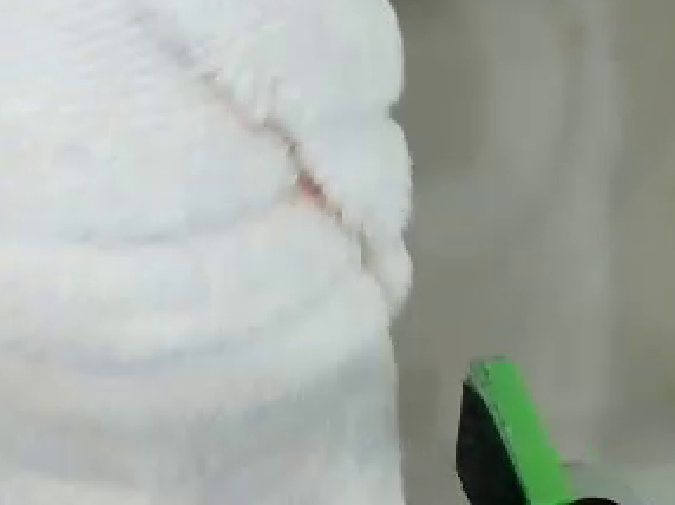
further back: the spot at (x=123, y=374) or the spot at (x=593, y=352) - the spot at (x=593, y=352)
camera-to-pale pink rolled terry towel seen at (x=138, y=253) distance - 3.6 inches
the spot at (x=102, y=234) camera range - 3.5 inches
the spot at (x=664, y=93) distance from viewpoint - 7.7 inches
